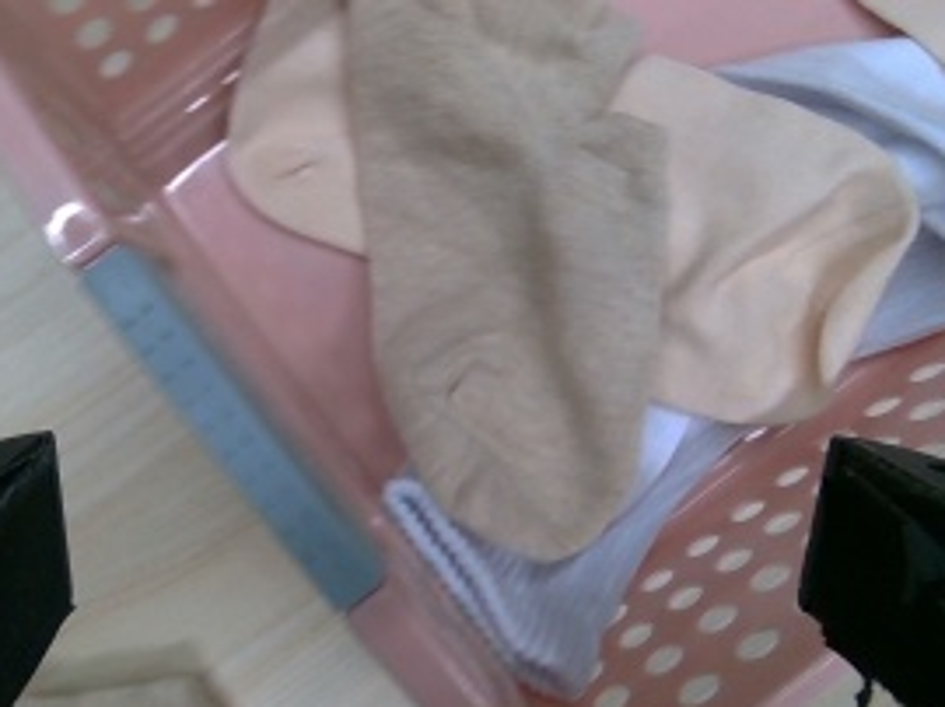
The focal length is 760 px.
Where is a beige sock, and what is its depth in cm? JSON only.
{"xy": [509, 176], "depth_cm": 19.6}
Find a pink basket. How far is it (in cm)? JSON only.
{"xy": [92, 78], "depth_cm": 19.4}
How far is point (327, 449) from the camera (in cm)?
19.6
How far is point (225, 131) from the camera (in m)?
0.22
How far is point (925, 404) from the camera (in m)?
0.19
